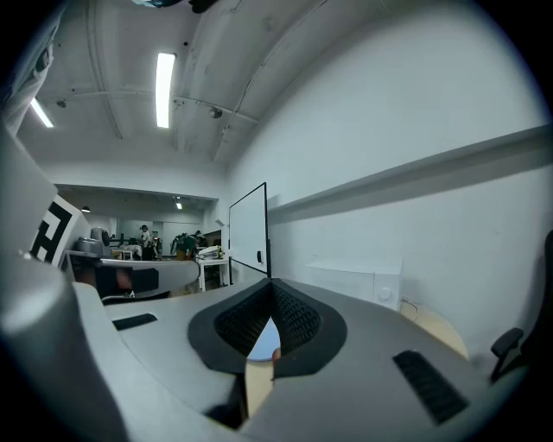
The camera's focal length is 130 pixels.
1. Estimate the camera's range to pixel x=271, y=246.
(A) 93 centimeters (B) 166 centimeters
(B)
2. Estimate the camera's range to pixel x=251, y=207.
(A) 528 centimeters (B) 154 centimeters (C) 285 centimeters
(B)
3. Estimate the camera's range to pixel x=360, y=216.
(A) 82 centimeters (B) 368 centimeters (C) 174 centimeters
(A)
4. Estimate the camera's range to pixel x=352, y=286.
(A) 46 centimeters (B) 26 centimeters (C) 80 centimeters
(A)
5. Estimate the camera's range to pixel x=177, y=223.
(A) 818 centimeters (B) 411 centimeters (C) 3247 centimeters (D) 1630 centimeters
(B)
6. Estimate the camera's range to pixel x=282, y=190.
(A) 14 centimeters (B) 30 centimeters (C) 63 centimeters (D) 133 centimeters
(D)
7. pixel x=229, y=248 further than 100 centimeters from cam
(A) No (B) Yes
(B)
